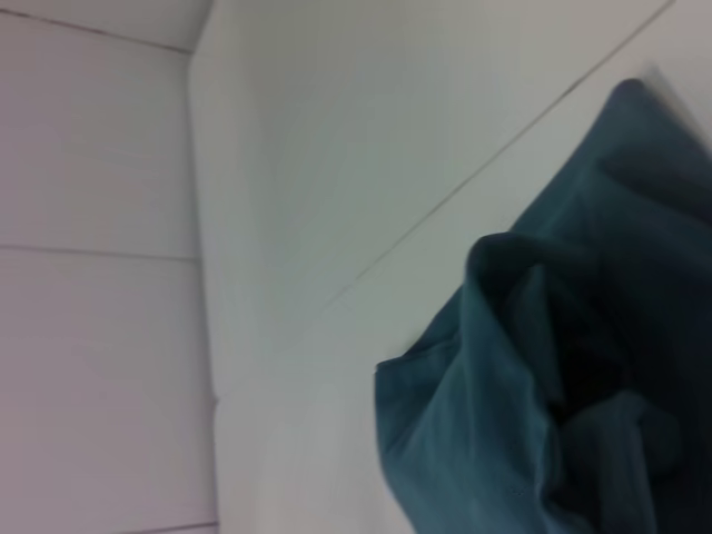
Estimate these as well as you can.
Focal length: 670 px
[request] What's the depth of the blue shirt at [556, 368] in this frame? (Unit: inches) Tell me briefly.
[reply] The camera is separated from the blue shirt at [556, 368] by 11.3 inches.
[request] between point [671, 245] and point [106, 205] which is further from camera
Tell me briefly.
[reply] Checking point [671, 245] against point [106, 205], the farther from the camera turns out to be point [106, 205].
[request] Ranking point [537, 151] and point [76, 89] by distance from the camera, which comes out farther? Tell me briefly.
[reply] Given point [537, 151] and point [76, 89], the farther one from the lens is point [76, 89].
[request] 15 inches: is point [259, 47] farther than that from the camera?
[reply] yes
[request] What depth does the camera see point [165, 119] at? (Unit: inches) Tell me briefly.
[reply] The range from the camera to point [165, 119] is 44.8 inches.
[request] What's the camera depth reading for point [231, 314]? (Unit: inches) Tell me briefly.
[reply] Along the camera's viewing axis, point [231, 314] is 35.9 inches out.
